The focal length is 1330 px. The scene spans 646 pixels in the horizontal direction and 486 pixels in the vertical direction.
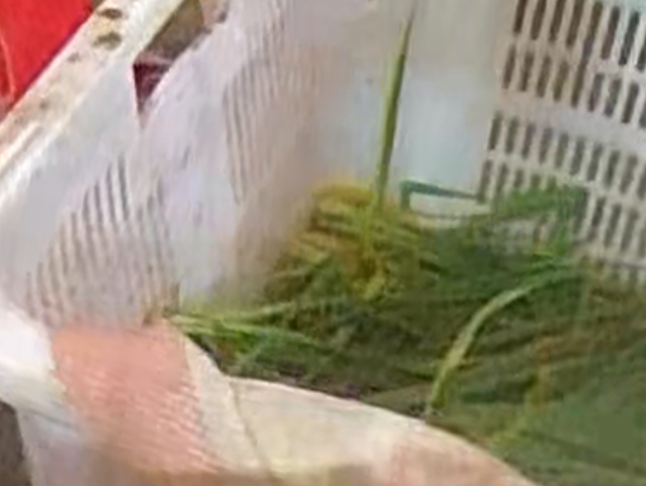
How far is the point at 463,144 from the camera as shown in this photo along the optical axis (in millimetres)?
900

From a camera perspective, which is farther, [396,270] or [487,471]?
[396,270]

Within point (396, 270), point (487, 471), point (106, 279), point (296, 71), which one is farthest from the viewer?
point (396, 270)

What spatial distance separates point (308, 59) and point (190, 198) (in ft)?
0.542

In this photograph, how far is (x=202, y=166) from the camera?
727 mm

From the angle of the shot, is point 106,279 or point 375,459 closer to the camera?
point 375,459

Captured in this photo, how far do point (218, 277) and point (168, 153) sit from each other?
0.394 ft

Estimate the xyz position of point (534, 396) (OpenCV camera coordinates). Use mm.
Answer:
(123, 89, 806)

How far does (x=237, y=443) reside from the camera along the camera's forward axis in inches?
16.71

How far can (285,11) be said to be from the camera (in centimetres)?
78.4

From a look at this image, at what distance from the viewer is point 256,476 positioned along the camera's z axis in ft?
1.396

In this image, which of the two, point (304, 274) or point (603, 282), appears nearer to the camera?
point (304, 274)

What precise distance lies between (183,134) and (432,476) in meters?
0.316

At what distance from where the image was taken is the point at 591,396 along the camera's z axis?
80.8 cm

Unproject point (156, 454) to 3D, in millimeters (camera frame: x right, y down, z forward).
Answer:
(-54, 68, 438)

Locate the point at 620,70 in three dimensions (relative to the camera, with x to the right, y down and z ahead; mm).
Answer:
(181, -106, 827)

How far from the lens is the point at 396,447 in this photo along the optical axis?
16.99 inches

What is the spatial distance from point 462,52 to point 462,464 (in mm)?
476

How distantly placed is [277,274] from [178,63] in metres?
0.202

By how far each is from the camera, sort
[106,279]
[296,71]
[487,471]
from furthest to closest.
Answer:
[296,71], [106,279], [487,471]

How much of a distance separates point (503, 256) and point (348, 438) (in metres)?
0.514

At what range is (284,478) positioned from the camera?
1.397 feet

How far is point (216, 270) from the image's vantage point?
0.774 meters
